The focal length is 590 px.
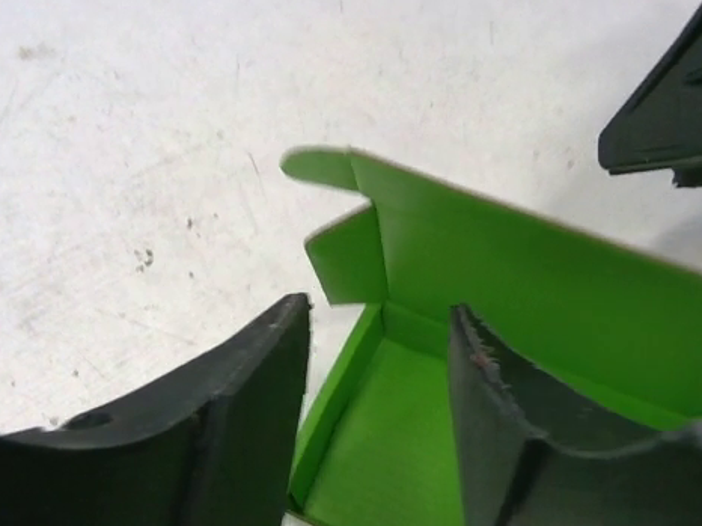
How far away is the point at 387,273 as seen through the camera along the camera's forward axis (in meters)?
0.194

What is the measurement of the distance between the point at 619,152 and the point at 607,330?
0.192 feet

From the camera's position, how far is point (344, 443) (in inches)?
8.70

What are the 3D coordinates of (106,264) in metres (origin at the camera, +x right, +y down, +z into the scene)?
(-0.107, 0.000, 0.269)

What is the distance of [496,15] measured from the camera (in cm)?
37.1

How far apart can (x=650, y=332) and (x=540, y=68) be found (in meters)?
0.236

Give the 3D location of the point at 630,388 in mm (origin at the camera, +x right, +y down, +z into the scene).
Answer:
(90, 40, 184)

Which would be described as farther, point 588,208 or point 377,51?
point 377,51

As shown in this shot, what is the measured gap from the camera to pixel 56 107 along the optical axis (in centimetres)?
32.7

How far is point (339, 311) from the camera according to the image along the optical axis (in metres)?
0.254

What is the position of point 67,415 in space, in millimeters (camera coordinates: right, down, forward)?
(-106, 57, 232)

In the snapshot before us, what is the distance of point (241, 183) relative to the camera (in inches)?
11.60

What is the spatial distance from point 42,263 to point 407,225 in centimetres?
18.8

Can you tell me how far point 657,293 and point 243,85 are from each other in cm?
26.5

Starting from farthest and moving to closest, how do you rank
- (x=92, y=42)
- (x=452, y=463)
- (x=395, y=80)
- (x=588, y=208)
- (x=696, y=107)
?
(x=92, y=42) → (x=395, y=80) → (x=588, y=208) → (x=452, y=463) → (x=696, y=107)

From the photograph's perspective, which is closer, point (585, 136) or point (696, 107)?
point (696, 107)

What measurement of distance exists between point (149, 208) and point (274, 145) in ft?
0.227

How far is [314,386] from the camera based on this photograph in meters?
0.235

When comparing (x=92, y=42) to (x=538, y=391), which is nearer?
(x=538, y=391)

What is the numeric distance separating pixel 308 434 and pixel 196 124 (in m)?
0.187

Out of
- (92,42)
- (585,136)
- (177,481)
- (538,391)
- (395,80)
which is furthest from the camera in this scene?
(92,42)

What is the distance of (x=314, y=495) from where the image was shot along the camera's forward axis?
0.693 ft

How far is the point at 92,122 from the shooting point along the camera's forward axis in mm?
320
